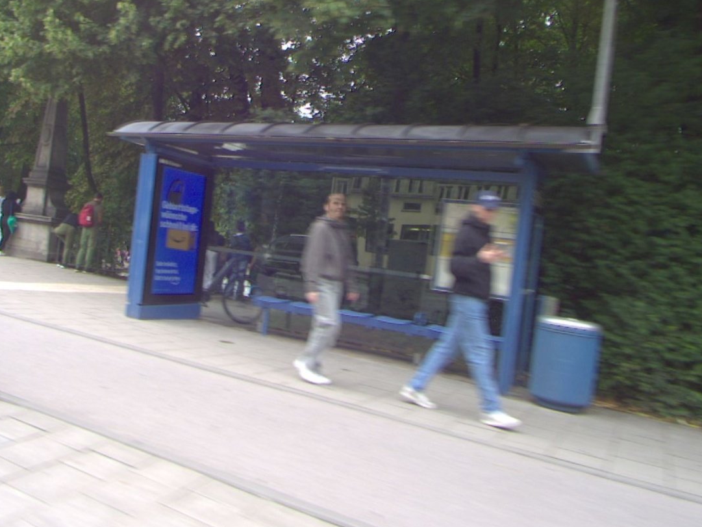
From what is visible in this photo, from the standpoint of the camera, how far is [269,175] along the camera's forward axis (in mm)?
9582

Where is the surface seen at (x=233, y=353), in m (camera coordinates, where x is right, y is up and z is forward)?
(-1.24, -0.90, 6.61)

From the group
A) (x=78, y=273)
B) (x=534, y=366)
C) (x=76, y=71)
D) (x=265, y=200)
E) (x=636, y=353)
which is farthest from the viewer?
(x=78, y=273)

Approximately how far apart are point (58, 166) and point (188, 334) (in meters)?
9.64

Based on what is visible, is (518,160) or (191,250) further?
(191,250)

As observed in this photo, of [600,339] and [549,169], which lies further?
[549,169]

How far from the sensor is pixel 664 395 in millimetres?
7054

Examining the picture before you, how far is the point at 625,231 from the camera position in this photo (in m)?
7.48

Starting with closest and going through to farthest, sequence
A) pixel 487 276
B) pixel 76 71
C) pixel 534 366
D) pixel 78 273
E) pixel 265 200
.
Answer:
pixel 487 276
pixel 534 366
pixel 265 200
pixel 76 71
pixel 78 273

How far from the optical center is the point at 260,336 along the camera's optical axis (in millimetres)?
8229

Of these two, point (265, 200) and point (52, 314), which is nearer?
point (52, 314)

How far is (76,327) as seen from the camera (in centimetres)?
665

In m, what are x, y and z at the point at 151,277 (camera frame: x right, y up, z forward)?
(-2.62, -0.17, 8.14)

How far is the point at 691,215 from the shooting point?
725 centimetres

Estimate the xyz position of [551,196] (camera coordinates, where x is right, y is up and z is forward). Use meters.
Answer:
(2.39, 0.79, 8.17)

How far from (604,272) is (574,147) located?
212 centimetres

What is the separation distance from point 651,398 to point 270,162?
5275 millimetres

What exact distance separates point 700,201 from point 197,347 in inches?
214

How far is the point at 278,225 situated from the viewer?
9.68 m

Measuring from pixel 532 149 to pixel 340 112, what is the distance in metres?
3.82

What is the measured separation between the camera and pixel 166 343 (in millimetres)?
6546

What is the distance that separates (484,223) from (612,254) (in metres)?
2.88

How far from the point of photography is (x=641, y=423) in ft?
21.3
